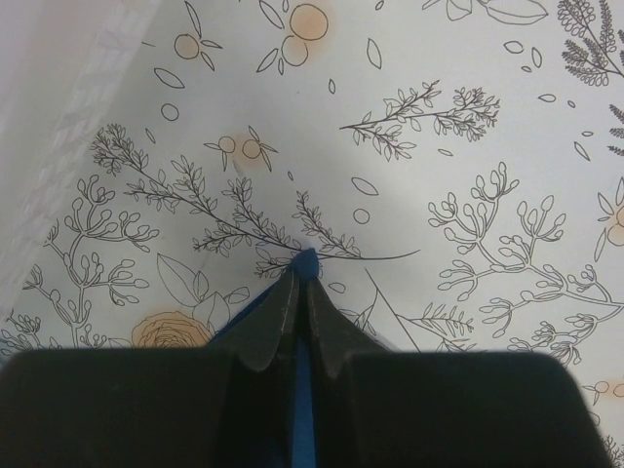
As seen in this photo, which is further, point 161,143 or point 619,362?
point 619,362

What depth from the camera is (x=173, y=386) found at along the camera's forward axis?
0.107 ft

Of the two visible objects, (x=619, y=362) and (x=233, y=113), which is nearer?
(x=233, y=113)

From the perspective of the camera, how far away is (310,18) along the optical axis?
127 mm

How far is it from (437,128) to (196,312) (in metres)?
0.118

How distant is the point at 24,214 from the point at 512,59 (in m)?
0.186

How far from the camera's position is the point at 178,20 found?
0.128m

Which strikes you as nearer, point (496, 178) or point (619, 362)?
point (496, 178)

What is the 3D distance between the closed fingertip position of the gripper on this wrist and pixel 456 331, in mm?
69

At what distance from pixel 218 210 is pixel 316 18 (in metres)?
0.075

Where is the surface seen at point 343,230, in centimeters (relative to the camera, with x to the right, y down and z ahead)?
(1.5, -0.3, 14.7)

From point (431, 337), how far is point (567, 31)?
0.121 meters

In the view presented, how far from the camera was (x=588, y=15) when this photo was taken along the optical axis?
4.93 inches

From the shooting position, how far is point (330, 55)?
0.130 m

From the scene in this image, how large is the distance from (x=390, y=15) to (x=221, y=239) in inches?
3.90

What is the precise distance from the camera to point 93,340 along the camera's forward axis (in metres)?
0.163

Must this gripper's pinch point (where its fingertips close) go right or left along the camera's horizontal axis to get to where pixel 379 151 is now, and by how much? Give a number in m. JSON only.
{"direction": "right", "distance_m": 0.029}

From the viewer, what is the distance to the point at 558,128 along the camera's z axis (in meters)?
0.135

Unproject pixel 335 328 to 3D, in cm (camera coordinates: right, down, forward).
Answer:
(0.8, 2.2, 9.2)

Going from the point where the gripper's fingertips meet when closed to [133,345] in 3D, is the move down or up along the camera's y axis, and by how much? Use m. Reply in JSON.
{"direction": "down", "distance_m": 0.029}

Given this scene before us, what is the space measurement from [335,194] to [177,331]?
0.288 feet

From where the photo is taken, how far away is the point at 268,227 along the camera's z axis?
0.148 m

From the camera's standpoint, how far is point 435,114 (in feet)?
0.442

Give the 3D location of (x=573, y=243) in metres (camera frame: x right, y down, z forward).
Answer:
(0.105, 0.002, 0.147)

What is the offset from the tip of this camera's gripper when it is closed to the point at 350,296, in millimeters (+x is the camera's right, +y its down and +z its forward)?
(20, 6, 6)
